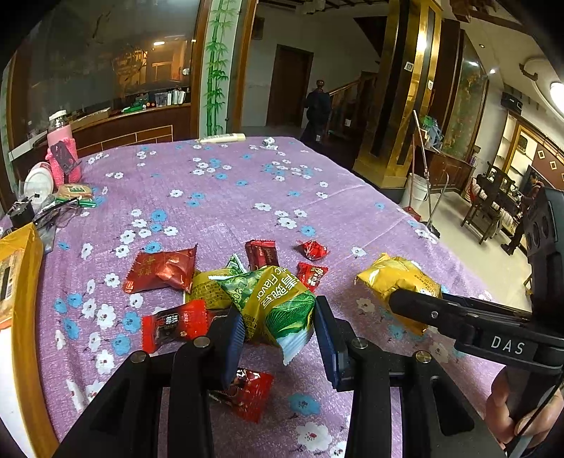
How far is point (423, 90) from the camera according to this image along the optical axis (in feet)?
4.723

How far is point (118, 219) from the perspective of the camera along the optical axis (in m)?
0.251

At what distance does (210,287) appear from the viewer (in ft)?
0.558

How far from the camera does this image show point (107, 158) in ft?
1.403

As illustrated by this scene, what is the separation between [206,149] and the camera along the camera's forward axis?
503 mm

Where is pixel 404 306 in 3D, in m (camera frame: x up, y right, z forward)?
(-0.052, 0.085, 0.126)

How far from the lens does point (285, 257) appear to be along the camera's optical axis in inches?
9.64

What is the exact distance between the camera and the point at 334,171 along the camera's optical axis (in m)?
0.493

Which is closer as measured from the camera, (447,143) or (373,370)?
(373,370)

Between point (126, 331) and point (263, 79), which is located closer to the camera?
point (126, 331)

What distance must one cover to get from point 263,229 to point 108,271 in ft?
0.654

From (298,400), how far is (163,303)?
14.2cm

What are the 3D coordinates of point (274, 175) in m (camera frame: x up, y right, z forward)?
(0.107, -0.015, 0.426)

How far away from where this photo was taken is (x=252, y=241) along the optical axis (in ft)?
0.820

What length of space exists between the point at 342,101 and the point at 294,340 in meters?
3.619

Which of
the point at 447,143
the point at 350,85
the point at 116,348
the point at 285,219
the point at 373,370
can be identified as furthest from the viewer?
the point at 350,85

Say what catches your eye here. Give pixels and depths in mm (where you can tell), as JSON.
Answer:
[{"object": "green-and-yellow packet", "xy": [279, 304], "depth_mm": 98}, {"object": "pink-sleeved bottle", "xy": [58, 135]}]

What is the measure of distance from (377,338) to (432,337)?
7.1 cm
